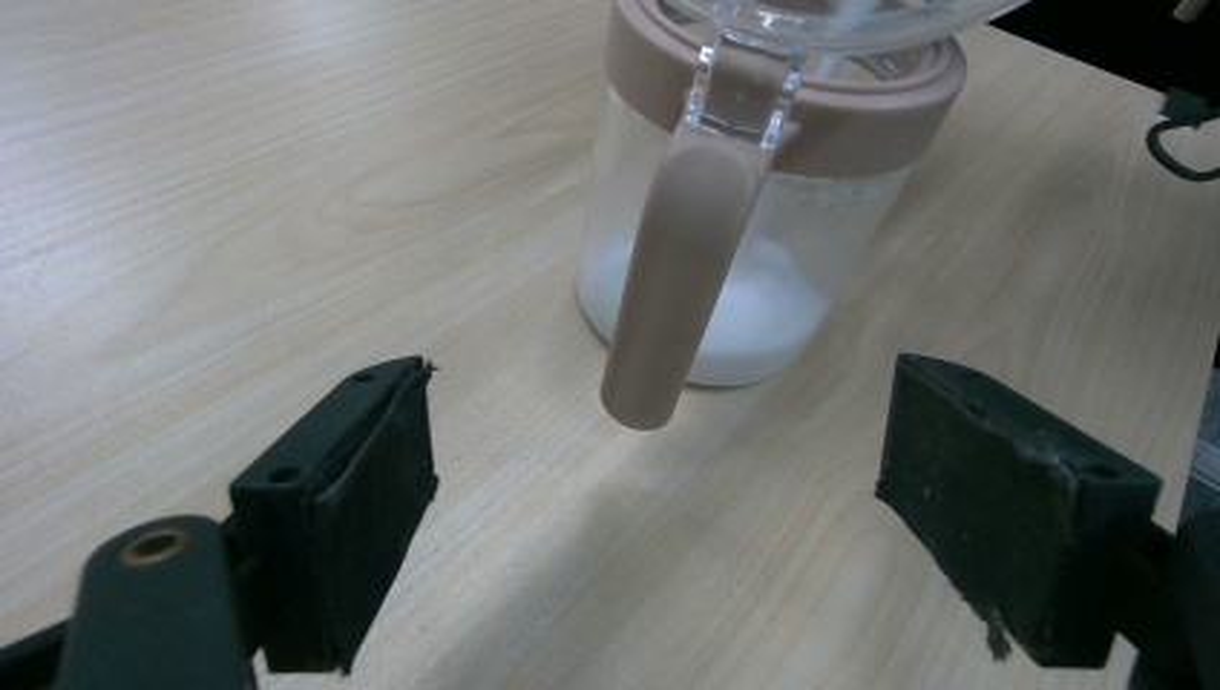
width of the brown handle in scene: 0.7 inches
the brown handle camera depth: 4.0 inches
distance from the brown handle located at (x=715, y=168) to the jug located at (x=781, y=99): 0.6 inches
